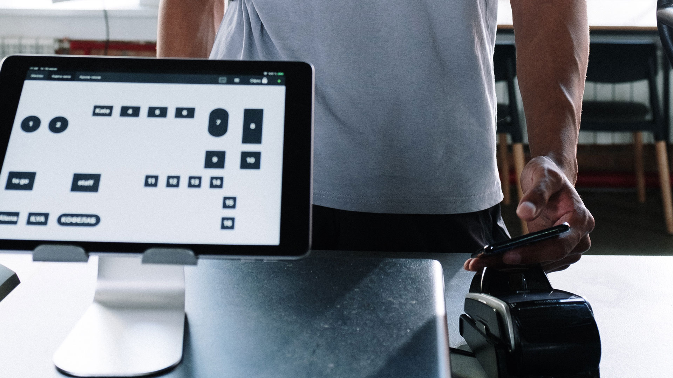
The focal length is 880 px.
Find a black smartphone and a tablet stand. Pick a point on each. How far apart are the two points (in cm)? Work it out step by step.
Black smartphone: pixel (521, 240), depth ≈ 100.8 cm
Tablet stand: pixel (127, 314), depth ≈ 96.4 cm
Offset across the image ≈ 45.0 cm
Depth offset = 100.8 - 96.4 = 4.4 cm
Total distance = sqrt(offset across the image^2 + depth offset^2) = sqrt(45.0^2 + 4.4^2) = 45.2 cm
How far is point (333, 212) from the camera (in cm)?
134.9
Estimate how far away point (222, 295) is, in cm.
103.1
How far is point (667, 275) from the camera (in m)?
1.196
